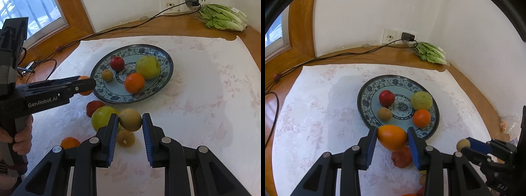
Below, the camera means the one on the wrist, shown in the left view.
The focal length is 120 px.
### Any idea how wide the brown round fruit at pixel <130, 119> is in centimetres? A rough figure will do.
approximately 2 cm

### Please determine how far apart the green apple at pixel <101, 118> and the orange at pixel <70, 142> are. [centimetres] A rough figure will do.
approximately 7 cm

